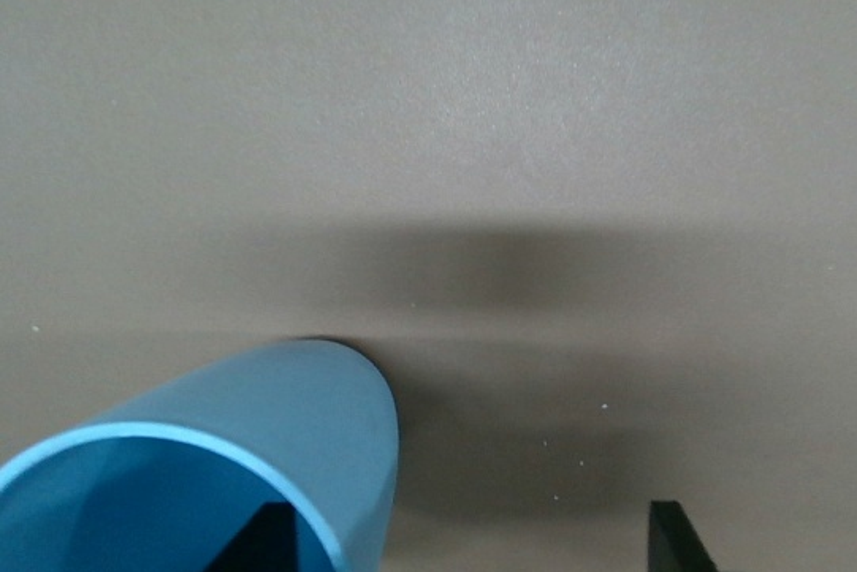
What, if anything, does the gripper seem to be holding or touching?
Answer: Nothing clearly gripped; one finger overlaps the cup's opening
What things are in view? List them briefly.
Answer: Blue cup, grey surface, two black gripper tips
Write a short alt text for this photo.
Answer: A blue cup sits on a plain grey surface beneath the dark fingers of a gripper.
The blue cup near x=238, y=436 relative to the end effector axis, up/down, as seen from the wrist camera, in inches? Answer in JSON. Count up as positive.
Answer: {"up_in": 1.3}
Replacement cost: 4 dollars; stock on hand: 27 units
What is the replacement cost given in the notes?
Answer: The replacement cost is 4 dollars.
